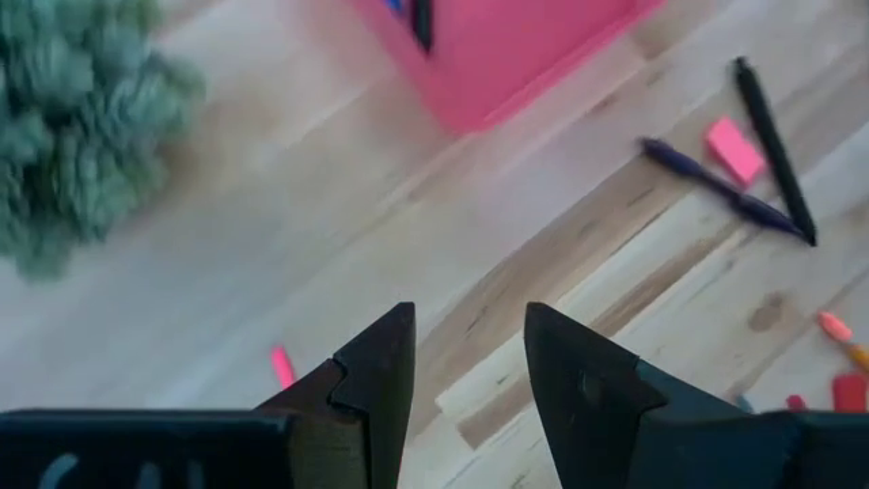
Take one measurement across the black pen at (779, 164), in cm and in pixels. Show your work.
Actual size ≈ 14.6 cm
Edge pixels: (738, 58), (811, 245)
Apparent size = sqrt((811 - 738)^2 + (245 - 58)^2) = 201 px
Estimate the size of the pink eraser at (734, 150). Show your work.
Actual size ≈ 4.7 cm
Edge pixels: (714, 125), (755, 176)
Apparent size = sqrt((755 - 714)^2 + (176 - 125)^2) = 65 px
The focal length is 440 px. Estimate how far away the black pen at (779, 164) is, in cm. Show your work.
Depth = focal length * actual size / apparent size = 440 * 14.6 / 201 = 32.0 cm
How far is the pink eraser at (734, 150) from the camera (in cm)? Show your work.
Depth = focal length * actual size / apparent size = 440 * 4.7 / 65 = 31.8 cm
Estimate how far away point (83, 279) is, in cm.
24.7
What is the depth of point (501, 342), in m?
0.287
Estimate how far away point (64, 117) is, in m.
0.152
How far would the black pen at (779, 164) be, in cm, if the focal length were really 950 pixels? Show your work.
Depth = focal length * actual size / apparent size = 950 * 14.6 / 201 = 69.0 cm
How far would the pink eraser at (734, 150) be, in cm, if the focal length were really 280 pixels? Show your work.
Depth = focal length * actual size / apparent size = 280 * 4.7 / 65 = 20.2 cm
